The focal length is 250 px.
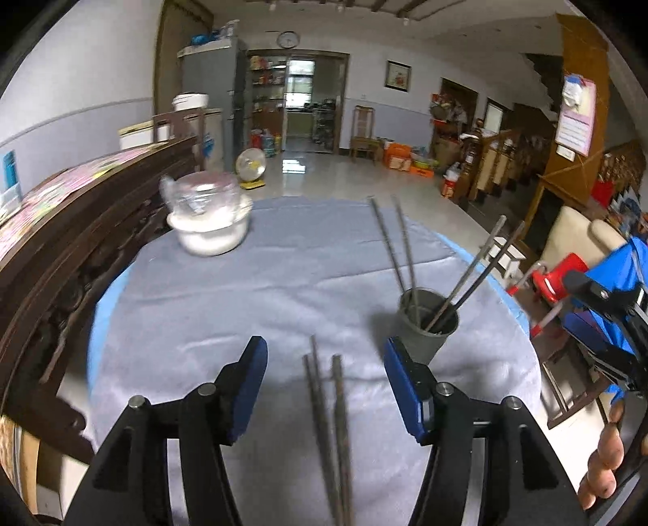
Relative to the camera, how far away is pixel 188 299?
1.307 ft

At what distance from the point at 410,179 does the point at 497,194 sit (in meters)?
1.37

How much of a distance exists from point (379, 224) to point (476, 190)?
2780 mm

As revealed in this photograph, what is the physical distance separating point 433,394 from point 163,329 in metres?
0.40

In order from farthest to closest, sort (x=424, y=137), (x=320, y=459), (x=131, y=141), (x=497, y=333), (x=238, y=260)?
(x=424, y=137)
(x=131, y=141)
(x=238, y=260)
(x=497, y=333)
(x=320, y=459)

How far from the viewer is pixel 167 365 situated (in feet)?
0.97

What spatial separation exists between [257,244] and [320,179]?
2567 millimetres

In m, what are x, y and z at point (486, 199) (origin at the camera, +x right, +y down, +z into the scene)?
(2.034, -0.967, 2.475)

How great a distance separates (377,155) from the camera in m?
3.96

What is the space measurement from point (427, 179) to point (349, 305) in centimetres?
390.6

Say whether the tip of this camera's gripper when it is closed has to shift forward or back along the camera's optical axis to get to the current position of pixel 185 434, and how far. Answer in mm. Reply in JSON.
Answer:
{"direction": "back", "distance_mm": 77}

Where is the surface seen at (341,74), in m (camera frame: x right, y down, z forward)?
(0.333, -3.484, 3.205)

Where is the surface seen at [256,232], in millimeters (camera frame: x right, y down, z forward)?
(-161, -112, 593)

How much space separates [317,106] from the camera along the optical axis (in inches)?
152.55

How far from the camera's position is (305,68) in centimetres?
327.4

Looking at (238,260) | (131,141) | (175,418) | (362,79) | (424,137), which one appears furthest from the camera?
(424,137)

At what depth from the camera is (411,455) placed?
0.767ft

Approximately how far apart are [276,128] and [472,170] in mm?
3249

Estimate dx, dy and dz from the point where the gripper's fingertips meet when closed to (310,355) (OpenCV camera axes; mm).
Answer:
(-17, 78, 214)

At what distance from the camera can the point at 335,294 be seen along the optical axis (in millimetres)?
449

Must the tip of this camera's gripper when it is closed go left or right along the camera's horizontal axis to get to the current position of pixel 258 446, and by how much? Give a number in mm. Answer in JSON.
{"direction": "left", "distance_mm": 73}

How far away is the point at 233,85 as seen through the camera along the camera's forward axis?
1.94 meters

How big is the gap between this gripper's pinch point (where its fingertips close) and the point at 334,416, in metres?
0.20

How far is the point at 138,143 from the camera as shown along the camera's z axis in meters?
1.14

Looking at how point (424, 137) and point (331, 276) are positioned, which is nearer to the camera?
point (331, 276)

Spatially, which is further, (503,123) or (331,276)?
(503,123)

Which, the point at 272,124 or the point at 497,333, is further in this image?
the point at 272,124
